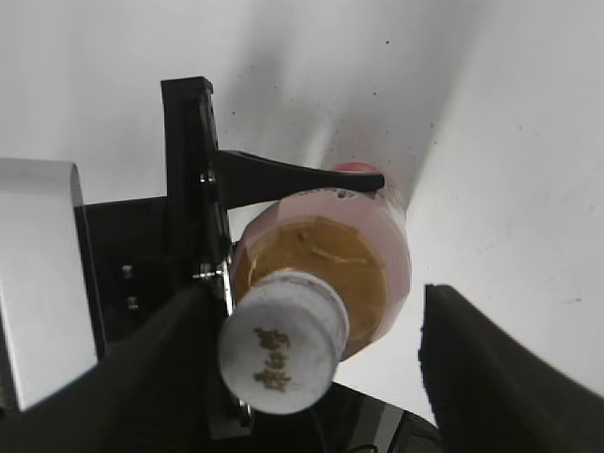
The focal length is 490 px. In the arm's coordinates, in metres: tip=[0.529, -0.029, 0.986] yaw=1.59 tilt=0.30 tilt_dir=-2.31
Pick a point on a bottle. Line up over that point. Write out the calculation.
Bottle: at (327, 259)
Spot straight below the gripper: (316, 323)
Offset right in the image ≈ -0.002 m
Offset up in the image ≈ 0.009 m
Image right, in the arm's axes = (cos(yaw), sin(yaw)) = (cos(1.59), sin(1.59)) = (-0.019, 1.000)
Image up, in the arm's axes = (-sin(yaw), cos(yaw)) = (-1.000, -0.019)
Move = offset right × image right + offset up × image up = -0.002 × (-0.019, 1.000) + 0.009 × (-1.000, -0.019) = (-0.009, -0.002) m
Target = tip + move = (0.529, -0.029) + (-0.009, -0.002) = (0.520, -0.031) m
Distance to move = √((-0.009)² + (-0.002)²) = 0.009 m
Lined up before moving (within 0.02 m)? 0.009 < 0.02, so yes
